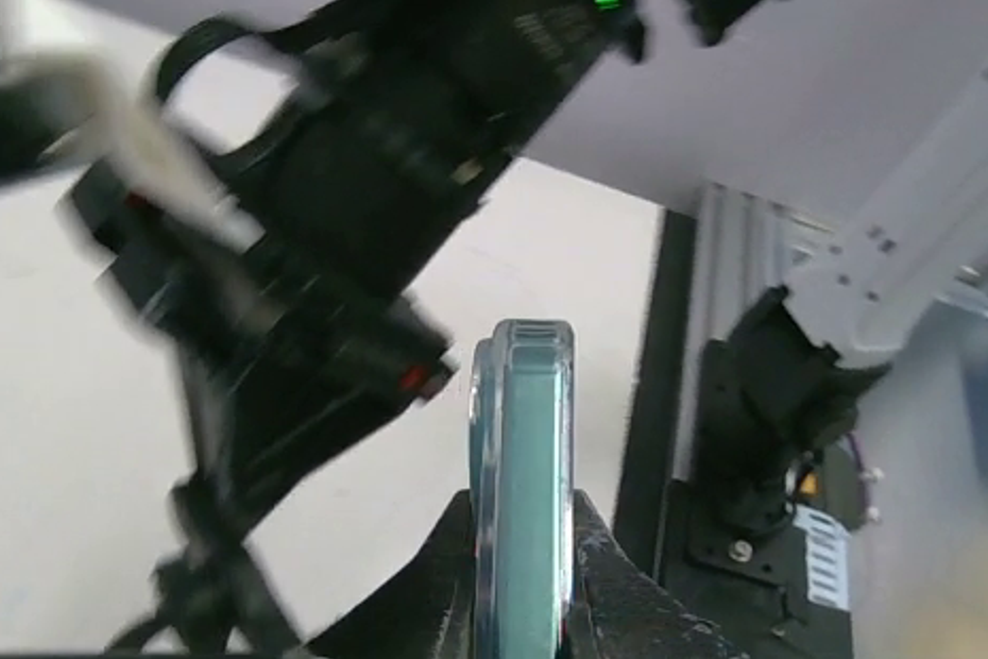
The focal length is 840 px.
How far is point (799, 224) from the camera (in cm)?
79.1
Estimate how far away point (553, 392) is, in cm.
10.9
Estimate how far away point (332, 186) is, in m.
0.209
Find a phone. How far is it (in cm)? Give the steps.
Position in the image: (521, 592)
Edges: (474, 613), (568, 613)
Size in the image = 568 - 474 = 94 px
Physical size: about 1.1 cm
Distance from the camera = focal length * physical size / size in the image = 840 * 1.1 / 94 = 9.8 cm
